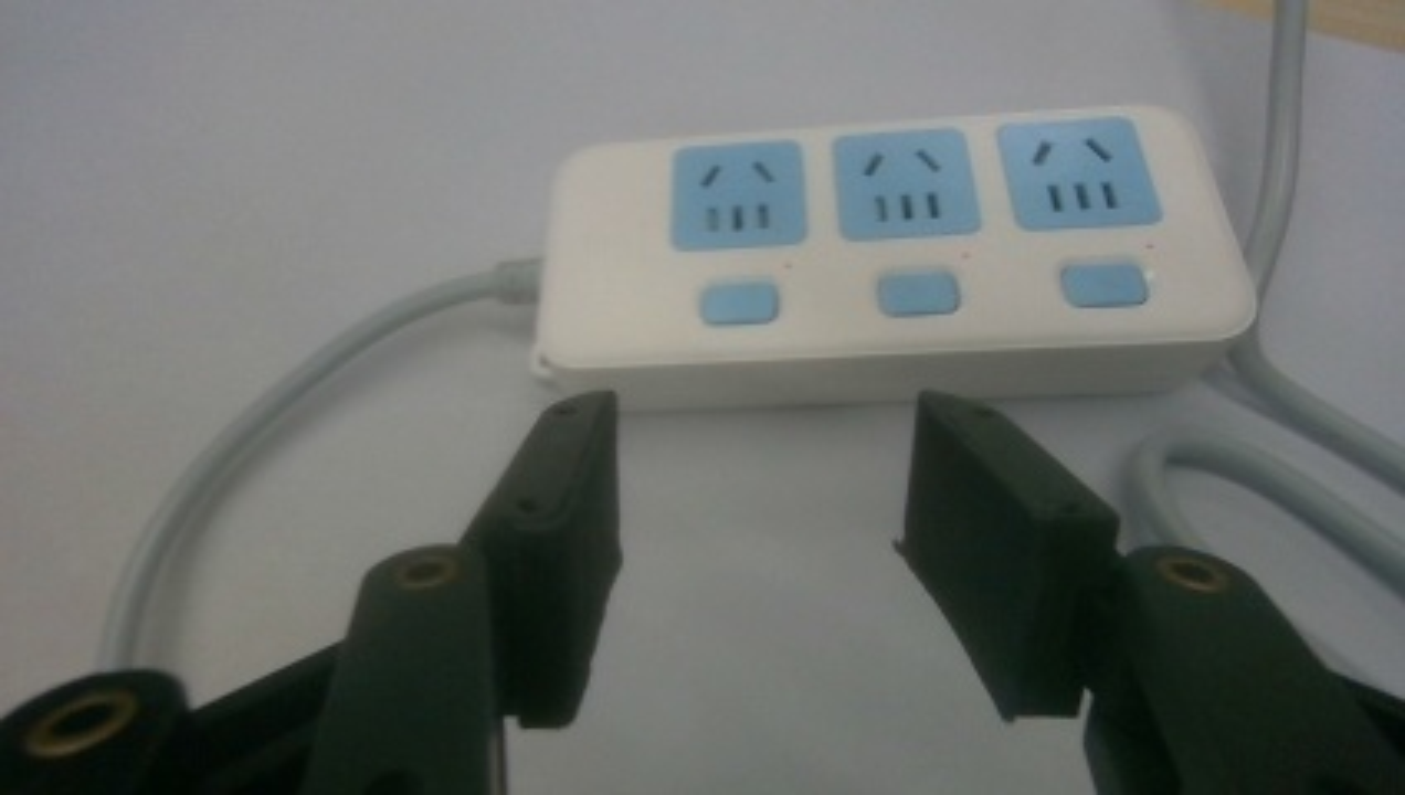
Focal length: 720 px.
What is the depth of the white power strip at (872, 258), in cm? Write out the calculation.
Actual size ~ 16.4 cm
Edges: (545, 271), (1237, 245)
Apparent size = sqrt((1237 - 545)**2 + (271 - 245)**2) = 692 px
Distance from the camera = focal length * actual size / apparent size = 720 * 16.4 / 692 = 17.1 cm
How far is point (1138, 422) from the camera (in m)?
0.178
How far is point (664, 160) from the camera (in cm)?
19.4
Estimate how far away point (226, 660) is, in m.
0.180
